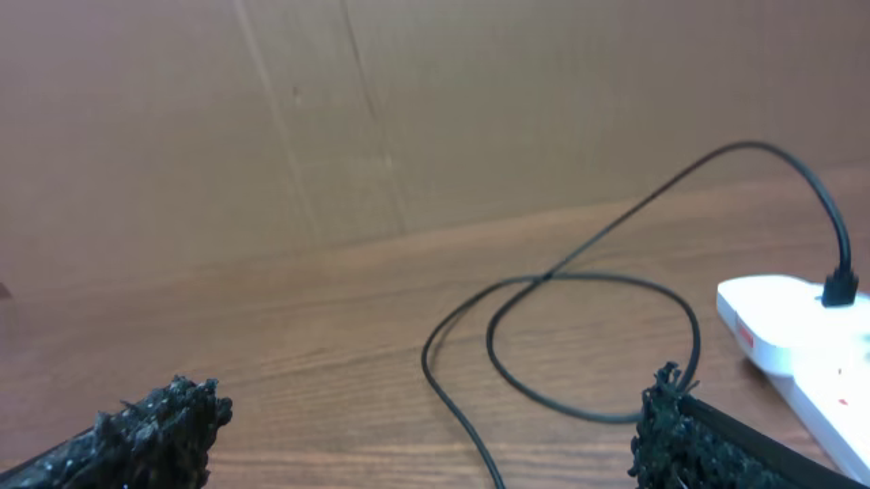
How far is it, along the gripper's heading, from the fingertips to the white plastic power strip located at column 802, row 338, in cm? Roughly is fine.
Looks like 14 cm.
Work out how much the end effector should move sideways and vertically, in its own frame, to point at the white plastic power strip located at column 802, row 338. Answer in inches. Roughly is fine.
It's 8 in to the right and 3 in down in the gripper's frame.
